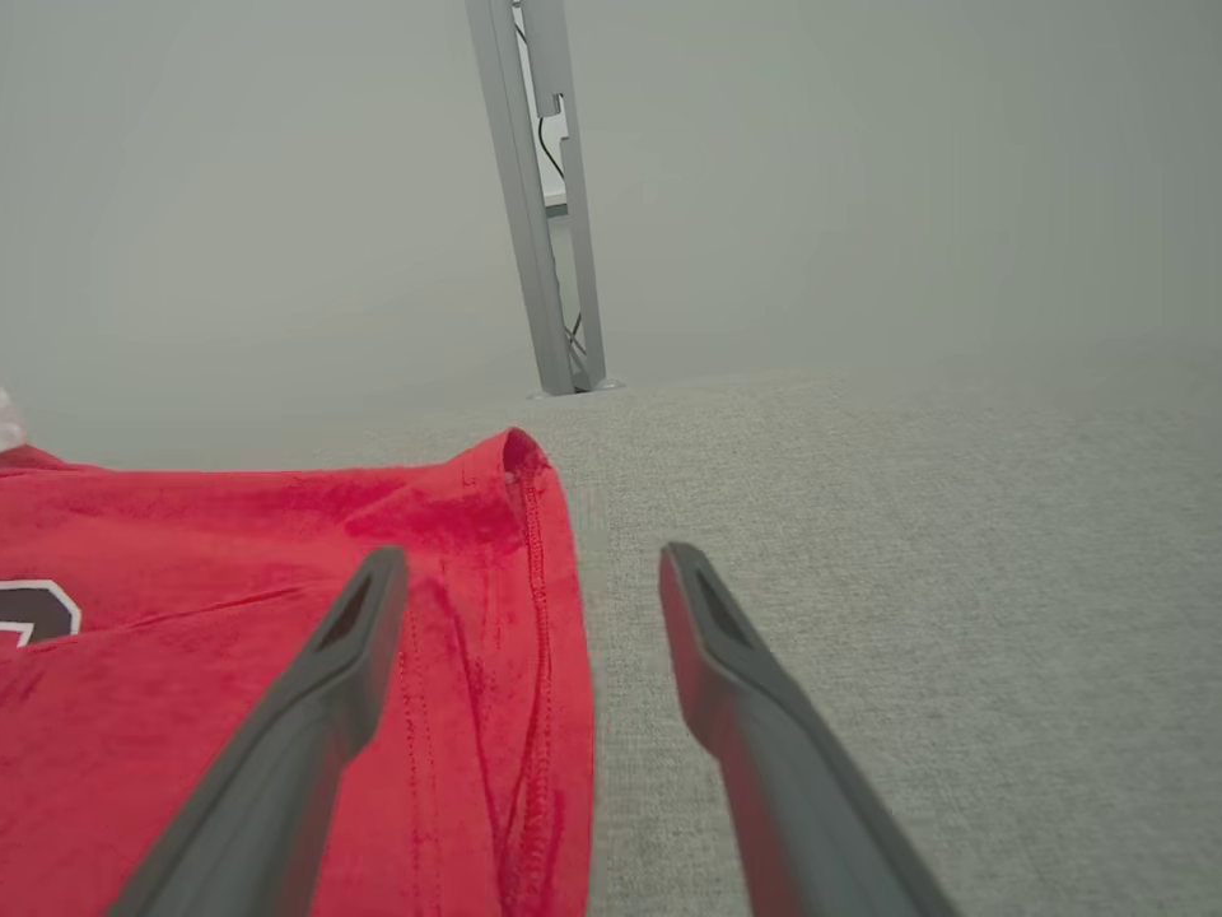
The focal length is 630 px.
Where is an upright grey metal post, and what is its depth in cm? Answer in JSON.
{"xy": [537, 254], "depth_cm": 59.8}
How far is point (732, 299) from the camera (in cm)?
60.4
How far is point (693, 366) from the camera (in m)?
0.645
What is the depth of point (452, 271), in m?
0.606
